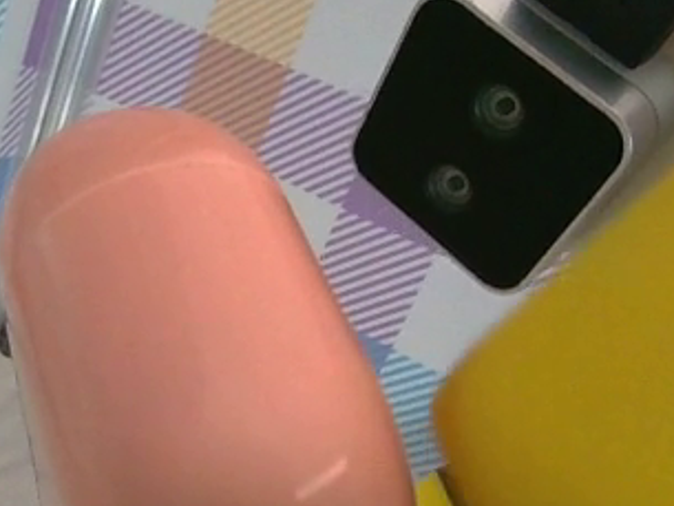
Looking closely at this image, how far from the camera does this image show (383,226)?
2.386ft

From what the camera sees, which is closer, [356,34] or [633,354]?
[633,354]

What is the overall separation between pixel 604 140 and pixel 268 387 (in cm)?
9.3

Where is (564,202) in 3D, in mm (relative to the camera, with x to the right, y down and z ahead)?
(35, -8, 145)

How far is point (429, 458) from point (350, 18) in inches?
14.35

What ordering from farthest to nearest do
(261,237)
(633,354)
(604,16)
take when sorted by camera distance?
(604,16), (261,237), (633,354)

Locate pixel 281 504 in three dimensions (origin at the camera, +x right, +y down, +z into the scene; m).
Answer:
(-0.004, 0.016, 0.055)

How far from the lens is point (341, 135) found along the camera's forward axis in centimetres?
73.4

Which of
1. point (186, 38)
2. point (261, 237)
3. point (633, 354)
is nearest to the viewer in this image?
point (633, 354)

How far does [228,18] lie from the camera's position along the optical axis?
75.9 centimetres

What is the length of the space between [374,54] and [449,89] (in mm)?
585

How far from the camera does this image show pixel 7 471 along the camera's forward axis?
0.618 m

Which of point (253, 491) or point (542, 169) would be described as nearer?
point (253, 491)

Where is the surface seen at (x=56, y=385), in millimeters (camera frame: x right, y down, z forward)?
(-21, 10, 63)

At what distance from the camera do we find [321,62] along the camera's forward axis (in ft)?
2.408

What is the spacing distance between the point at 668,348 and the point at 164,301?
3.3 cm

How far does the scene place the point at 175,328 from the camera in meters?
0.061

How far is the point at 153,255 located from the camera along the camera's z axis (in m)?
0.065

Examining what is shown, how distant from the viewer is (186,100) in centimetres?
77.9

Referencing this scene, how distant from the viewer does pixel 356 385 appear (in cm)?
6.3

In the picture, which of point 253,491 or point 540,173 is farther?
point 540,173
